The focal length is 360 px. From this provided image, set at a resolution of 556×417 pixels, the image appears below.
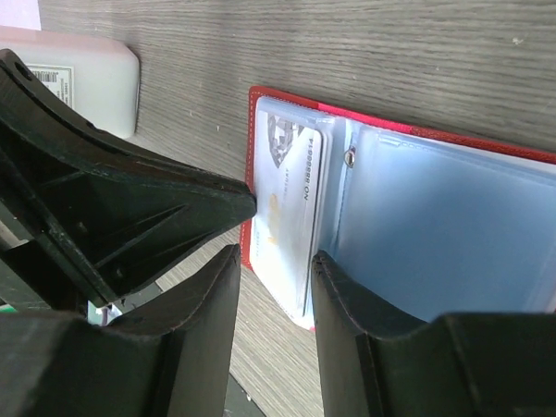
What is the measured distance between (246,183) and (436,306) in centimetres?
11.7

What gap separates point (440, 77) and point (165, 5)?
0.21 metres

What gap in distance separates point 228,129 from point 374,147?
0.11 m

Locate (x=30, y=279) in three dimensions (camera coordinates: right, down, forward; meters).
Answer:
(-0.091, 0.026, 0.133)

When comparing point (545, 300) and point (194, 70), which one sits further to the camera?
point (194, 70)

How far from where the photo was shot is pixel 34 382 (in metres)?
0.03

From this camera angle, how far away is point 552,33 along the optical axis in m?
0.09

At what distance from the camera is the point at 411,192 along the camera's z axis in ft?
0.39

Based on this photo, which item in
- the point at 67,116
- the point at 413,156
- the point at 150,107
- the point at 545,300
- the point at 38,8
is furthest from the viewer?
the point at 38,8

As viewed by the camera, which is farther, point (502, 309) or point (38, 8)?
point (38, 8)

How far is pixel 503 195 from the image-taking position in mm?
98

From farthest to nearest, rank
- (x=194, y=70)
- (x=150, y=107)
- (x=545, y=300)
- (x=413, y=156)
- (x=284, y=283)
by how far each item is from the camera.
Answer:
(x=150, y=107) → (x=194, y=70) → (x=284, y=283) → (x=413, y=156) → (x=545, y=300)

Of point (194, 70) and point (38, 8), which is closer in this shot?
point (194, 70)

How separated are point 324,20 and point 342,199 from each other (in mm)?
74

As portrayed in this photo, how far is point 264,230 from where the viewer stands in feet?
0.60

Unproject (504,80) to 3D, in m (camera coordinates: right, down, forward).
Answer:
(0.066, -0.037, 0.103)

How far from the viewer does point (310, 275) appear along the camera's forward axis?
16.1cm

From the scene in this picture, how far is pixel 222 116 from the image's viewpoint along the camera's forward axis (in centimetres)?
21.6

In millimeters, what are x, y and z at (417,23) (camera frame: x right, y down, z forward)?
(47, -62, 120)

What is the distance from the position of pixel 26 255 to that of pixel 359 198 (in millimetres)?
126

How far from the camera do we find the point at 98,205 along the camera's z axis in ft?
0.49

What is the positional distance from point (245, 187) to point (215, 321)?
10.4 cm

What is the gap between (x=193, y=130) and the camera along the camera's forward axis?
246 millimetres
